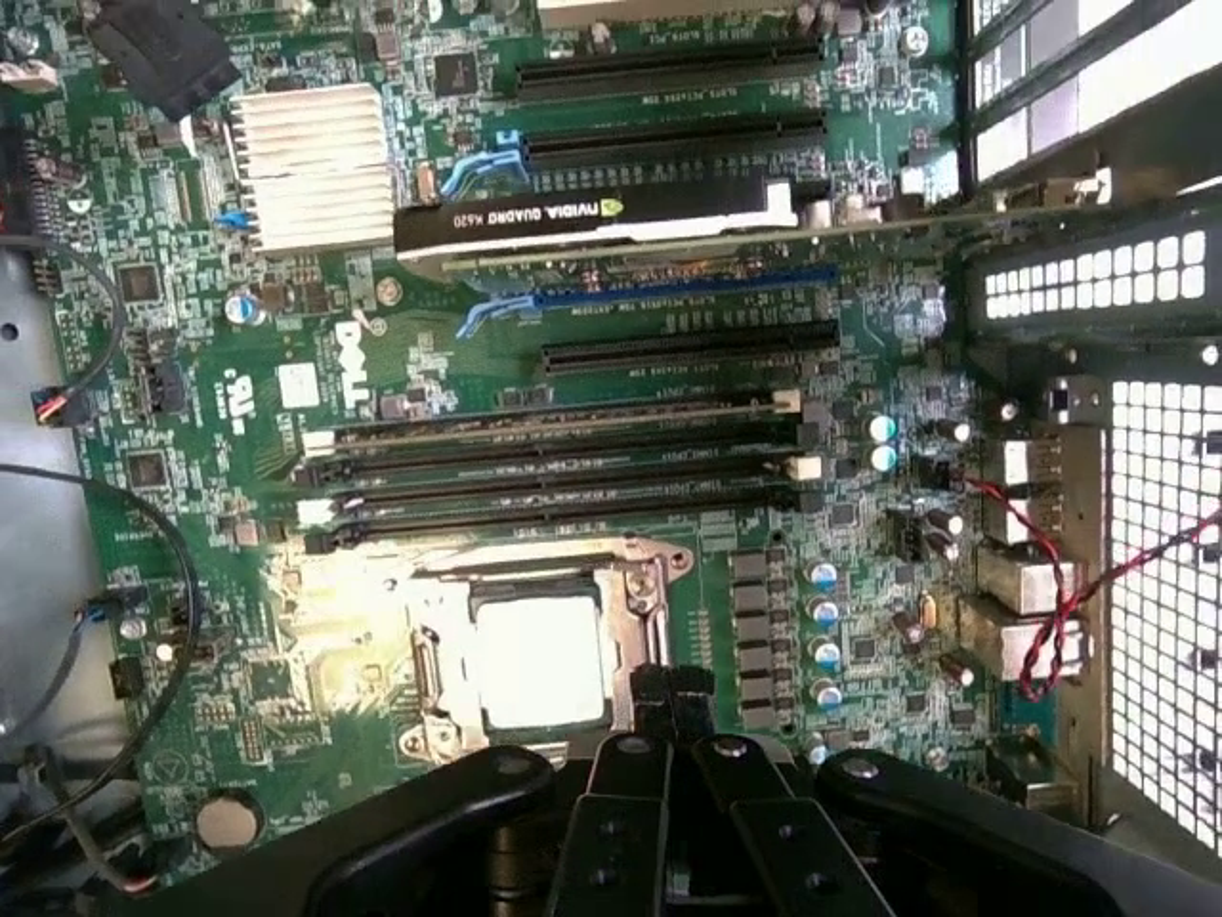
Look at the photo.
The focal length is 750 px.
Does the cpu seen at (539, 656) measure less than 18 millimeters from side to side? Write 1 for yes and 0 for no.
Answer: 0
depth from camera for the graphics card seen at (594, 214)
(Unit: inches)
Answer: 6.4 inches
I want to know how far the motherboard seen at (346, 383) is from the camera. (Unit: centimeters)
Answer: 23.8 centimeters
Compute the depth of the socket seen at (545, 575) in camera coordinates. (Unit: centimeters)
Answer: 24.2 centimeters
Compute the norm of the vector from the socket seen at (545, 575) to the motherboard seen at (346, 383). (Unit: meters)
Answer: 0.088 meters
